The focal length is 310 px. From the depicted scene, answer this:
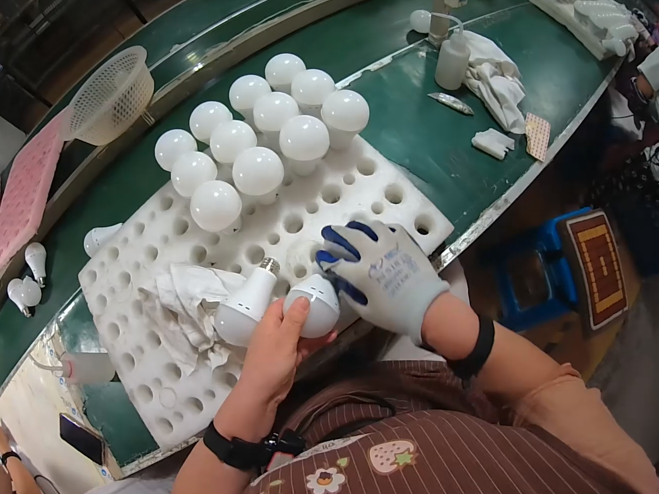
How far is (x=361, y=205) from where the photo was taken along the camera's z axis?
430mm

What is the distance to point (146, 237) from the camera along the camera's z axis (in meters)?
0.444

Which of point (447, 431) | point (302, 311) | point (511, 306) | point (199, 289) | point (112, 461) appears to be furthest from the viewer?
point (511, 306)

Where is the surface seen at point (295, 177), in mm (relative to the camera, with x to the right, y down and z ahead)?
(-49, -104, 448)

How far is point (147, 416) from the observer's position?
0.359 meters

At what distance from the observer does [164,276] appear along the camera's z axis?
35.1cm

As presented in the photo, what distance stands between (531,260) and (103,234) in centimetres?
129.1

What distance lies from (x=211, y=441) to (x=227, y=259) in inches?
9.88

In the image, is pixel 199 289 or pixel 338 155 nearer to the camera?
pixel 199 289

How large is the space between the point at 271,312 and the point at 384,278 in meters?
0.139

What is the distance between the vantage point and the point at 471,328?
28.0 cm

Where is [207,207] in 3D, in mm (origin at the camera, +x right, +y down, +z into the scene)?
(-148, -50, 354)

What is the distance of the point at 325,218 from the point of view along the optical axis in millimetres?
429

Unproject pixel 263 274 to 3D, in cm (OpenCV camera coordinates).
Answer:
(-8.3, 3.5, 37.9)

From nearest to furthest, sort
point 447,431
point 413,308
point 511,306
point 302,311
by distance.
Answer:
point 447,431
point 413,308
point 302,311
point 511,306

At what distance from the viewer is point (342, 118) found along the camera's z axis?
15.55 inches

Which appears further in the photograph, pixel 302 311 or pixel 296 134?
pixel 296 134

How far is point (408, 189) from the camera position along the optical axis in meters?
0.433

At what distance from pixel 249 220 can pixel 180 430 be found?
0.336 m

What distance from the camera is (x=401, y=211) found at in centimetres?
42.4

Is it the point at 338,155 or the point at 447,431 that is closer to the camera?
the point at 447,431

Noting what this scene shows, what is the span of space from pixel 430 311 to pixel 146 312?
389 mm

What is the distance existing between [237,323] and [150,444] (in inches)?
14.42
